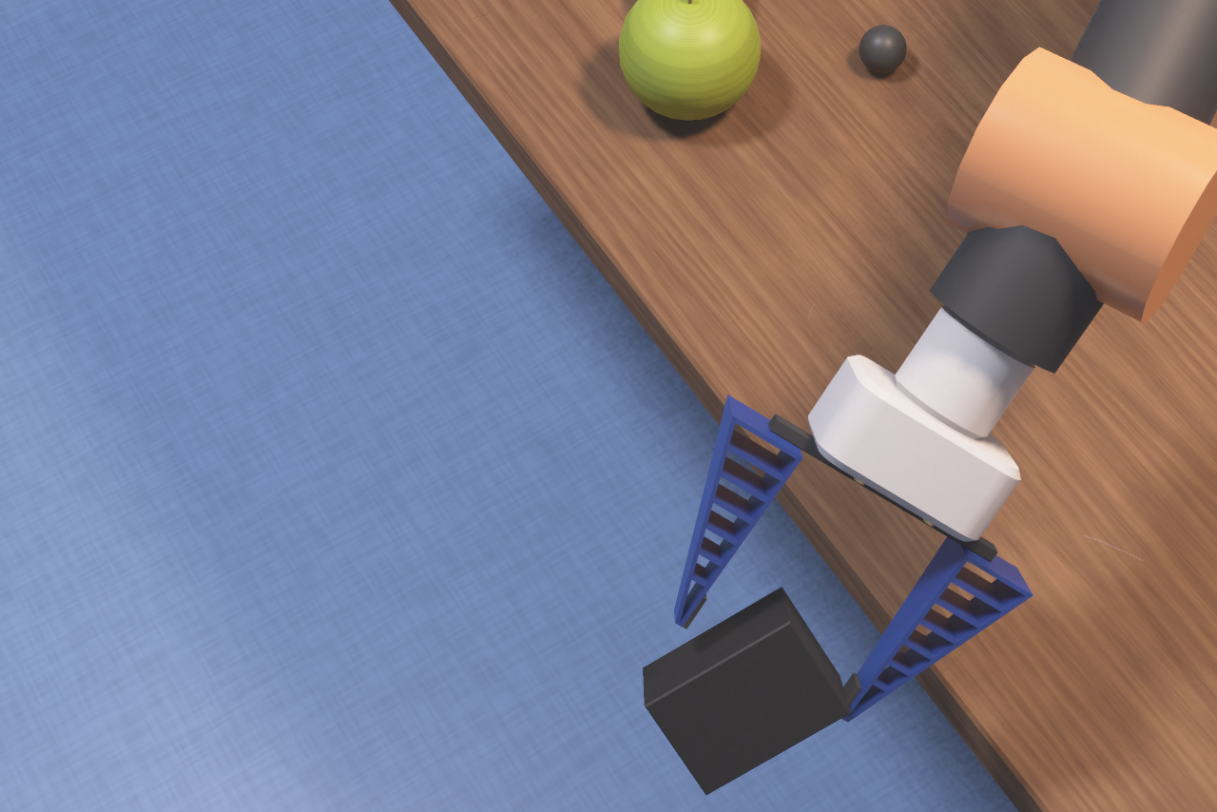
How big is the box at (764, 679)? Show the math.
Actual size ≈ 7.6 cm
Opposite edges: (666, 737), (820, 647)
Size in pixels = √((820 - 666)² + (737 - 647)²) = 178 px
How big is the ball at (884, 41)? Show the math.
Actual size ≈ 2.7 cm
Opposite edges: (875, 71), (890, 25)
Size in pixels = √((890 - 875)² + (71 - 25)²) = 48 px
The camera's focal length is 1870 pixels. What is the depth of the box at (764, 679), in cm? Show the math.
Depth = focal length · actual size / size in pixels = 1870 · 7.6 / 178 = 79.8 cm
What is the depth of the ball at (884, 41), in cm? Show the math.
Depth = focal length · actual size / size in pixels = 1870 · 2.7 / 48 = 105.2 cm
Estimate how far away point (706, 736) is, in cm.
79.3
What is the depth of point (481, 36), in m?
1.123
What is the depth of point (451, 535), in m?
1.682
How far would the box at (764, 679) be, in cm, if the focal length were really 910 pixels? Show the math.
Depth = focal length · actual size / size in pixels = 910 · 7.6 / 178 = 38.9 cm
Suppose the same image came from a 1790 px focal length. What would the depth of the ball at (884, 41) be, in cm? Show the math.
Depth = focal length · actual size / size in pixels = 1790 · 2.7 / 48 = 100.7 cm
